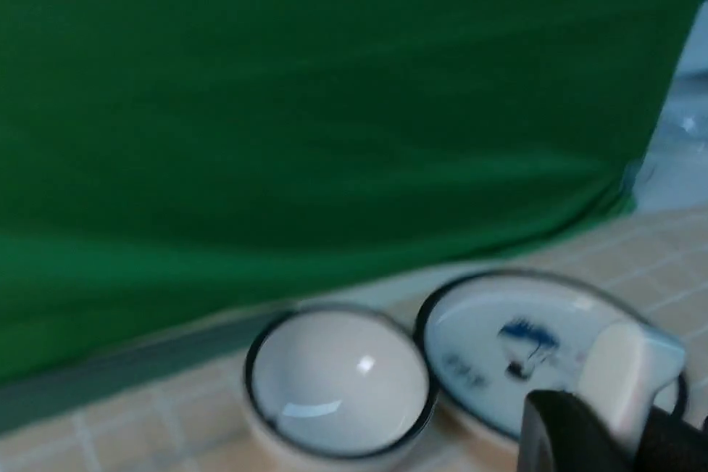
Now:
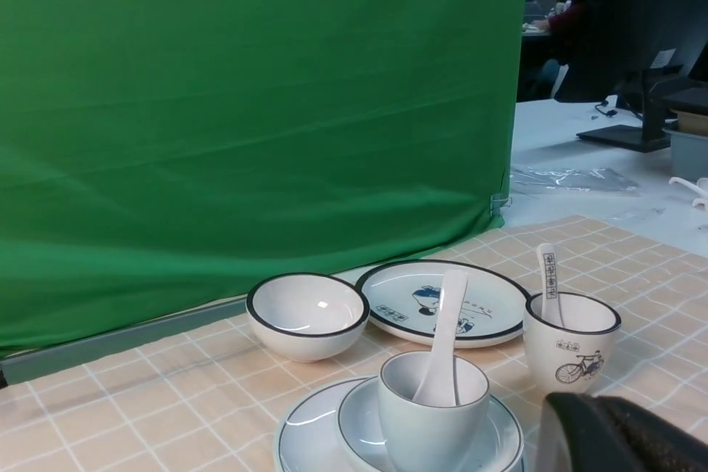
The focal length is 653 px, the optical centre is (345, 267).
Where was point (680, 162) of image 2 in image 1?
out of view
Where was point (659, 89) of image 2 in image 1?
out of view
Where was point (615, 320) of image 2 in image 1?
out of view
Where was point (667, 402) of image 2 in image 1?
out of view
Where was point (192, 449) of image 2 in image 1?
out of view
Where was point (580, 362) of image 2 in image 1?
out of view
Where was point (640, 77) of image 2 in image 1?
out of view
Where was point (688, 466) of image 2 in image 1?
on the gripper
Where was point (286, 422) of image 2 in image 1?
out of view
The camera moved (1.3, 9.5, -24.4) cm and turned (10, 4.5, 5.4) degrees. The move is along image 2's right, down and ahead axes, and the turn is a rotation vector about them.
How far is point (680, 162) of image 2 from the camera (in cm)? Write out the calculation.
Match in image 1: out of view, so can't triangulate
Estimated depth ~ 122.5 cm
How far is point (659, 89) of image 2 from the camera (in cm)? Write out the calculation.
Match in image 1: out of view, so can't triangulate
Estimated depth ~ 124.7 cm
